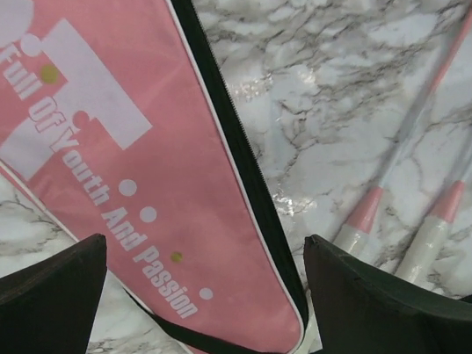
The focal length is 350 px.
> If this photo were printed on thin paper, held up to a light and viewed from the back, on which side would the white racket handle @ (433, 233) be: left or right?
left
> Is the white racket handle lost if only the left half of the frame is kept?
yes
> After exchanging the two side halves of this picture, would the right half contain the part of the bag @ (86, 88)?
yes
